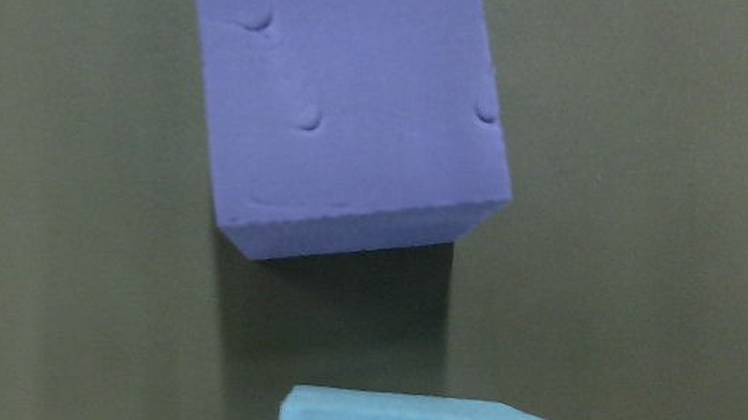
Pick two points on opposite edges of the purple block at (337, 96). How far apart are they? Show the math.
Physical size ≈ 6.1 cm
Opposite edges: (207, 109), (495, 82)
Size in the image = √((495 − 207)² + (109 − 82)²) = 289 px
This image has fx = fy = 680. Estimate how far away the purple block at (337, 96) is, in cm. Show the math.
Distance = focal length × physical size / size in the image = 680 × 6.1 / 289 = 14.4 cm
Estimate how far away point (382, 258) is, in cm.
19.8
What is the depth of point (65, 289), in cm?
19.9
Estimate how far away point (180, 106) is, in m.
0.20
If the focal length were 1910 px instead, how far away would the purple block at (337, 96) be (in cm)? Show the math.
Distance = focal length × physical size / size in the image = 1910 × 6.1 / 289 = 40.3 cm
